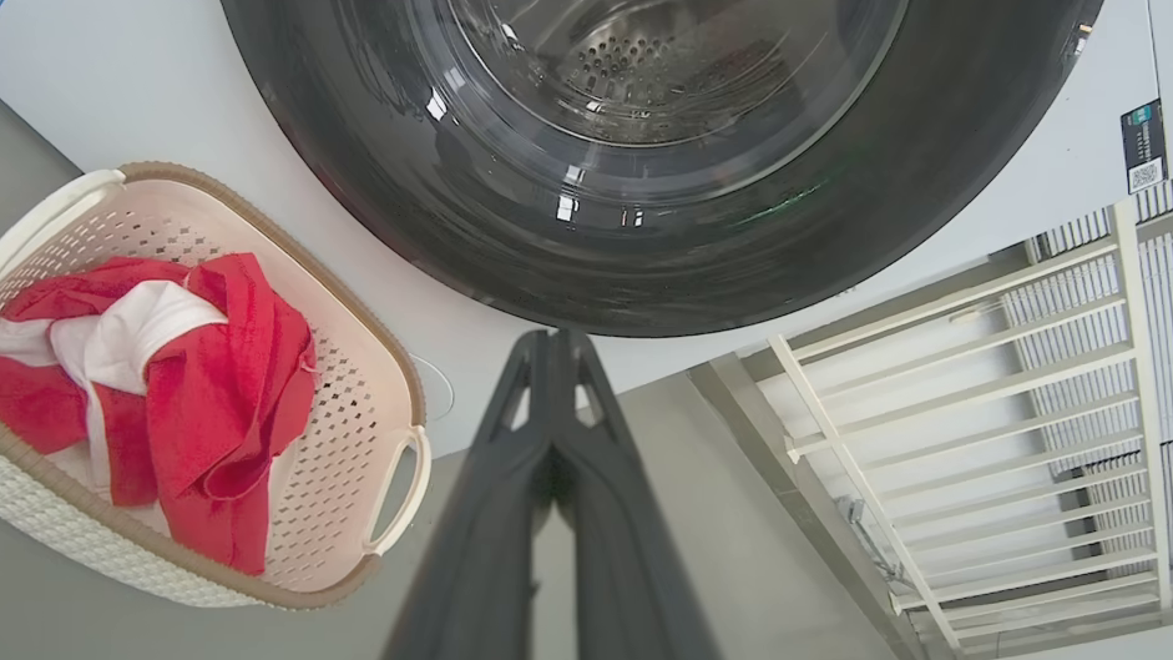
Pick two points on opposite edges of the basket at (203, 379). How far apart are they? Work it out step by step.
Physical size ≈ 25.3 cm
Opposite edges: (75, 559), (299, 247)
Size in the image = √((299 − 75)² + (559 − 247)²) = 384 px
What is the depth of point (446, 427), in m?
0.609
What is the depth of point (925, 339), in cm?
161.2
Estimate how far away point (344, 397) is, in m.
0.560
